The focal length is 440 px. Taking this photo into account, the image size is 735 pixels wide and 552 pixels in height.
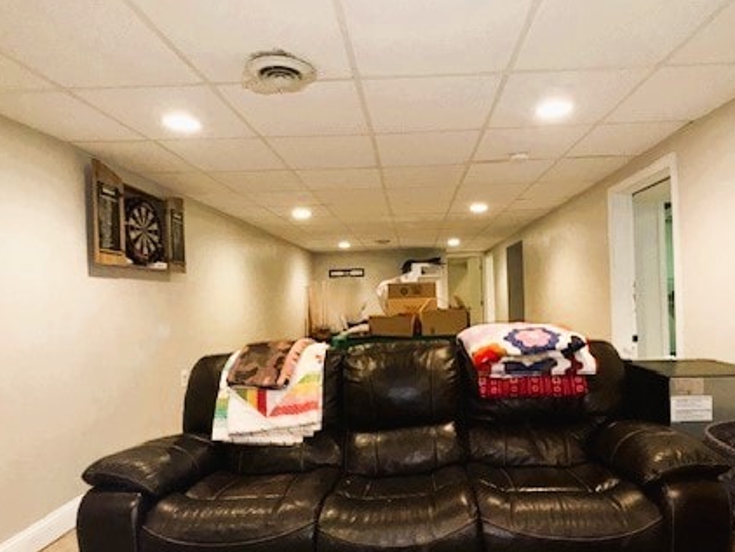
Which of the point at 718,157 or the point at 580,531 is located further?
the point at 718,157

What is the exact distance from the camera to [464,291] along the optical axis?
974cm

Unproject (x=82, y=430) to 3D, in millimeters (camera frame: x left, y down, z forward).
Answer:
(1714, 966, 2841)

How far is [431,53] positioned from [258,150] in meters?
1.49

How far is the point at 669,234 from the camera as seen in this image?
3.68 m

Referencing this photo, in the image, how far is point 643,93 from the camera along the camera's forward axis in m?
2.11

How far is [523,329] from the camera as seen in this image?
205 centimetres

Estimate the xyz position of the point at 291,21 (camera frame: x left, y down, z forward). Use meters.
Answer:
(0.25, -0.87, 1.64)

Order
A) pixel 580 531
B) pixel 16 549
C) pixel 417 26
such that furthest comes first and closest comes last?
1. pixel 16 549
2. pixel 417 26
3. pixel 580 531

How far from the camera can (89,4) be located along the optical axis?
159 cm

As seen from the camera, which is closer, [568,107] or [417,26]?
[417,26]

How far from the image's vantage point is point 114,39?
5.83 feet

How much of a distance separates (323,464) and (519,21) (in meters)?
1.95

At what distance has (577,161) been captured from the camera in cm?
316

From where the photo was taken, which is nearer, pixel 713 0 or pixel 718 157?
pixel 713 0

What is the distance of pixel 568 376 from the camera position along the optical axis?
196 cm

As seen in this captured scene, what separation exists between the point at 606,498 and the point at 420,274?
4.44 meters

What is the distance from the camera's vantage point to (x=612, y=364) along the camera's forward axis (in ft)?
6.68

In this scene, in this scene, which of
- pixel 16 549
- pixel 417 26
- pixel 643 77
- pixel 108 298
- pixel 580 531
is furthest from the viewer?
pixel 108 298

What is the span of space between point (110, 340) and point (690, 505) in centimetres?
333

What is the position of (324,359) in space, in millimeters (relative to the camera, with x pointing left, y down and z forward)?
(191, 420, 2174)

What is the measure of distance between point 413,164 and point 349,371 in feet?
5.73

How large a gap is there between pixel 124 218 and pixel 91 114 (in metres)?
0.95
